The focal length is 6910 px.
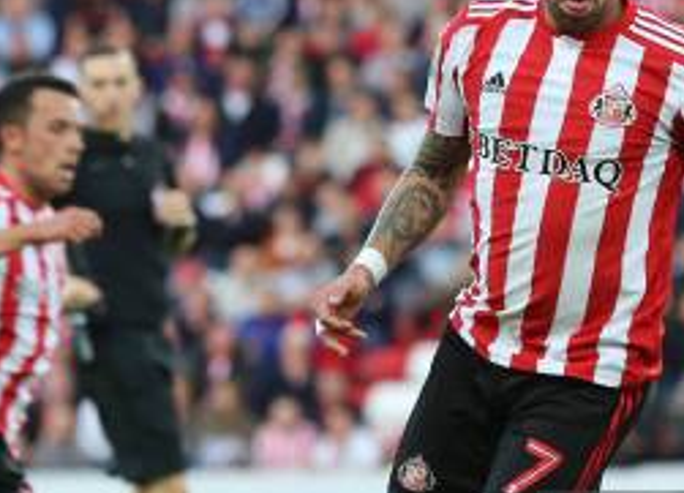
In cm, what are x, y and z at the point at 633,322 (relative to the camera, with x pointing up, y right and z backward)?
(-18, 70, -1656)

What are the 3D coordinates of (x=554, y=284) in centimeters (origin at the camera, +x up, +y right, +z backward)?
(-9, 50, -1639)

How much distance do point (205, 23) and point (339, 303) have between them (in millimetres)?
41191

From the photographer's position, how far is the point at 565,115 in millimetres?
16286

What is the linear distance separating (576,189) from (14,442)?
670 centimetres

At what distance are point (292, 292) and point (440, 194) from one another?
33354 mm

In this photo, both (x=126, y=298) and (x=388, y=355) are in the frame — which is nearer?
(x=126, y=298)

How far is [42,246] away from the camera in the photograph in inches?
885

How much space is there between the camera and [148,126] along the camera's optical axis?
180ft

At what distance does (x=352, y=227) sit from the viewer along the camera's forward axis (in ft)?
168

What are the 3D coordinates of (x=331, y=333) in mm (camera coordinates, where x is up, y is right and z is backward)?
(-200, -25, -15874)

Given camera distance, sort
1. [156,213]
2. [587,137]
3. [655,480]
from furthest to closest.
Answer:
[655,480] → [156,213] → [587,137]

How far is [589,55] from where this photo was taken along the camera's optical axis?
1634cm

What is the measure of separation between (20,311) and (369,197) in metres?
29.2

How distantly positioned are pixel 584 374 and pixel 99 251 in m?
13.0

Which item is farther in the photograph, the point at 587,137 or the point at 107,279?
the point at 107,279

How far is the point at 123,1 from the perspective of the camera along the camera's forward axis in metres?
58.1

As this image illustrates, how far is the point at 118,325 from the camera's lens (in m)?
29.3

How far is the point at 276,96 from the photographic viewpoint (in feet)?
179

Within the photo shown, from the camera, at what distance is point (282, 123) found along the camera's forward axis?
178ft

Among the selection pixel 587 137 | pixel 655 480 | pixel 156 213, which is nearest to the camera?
pixel 587 137

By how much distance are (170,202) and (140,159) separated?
1141mm

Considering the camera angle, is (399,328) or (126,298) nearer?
(126,298)
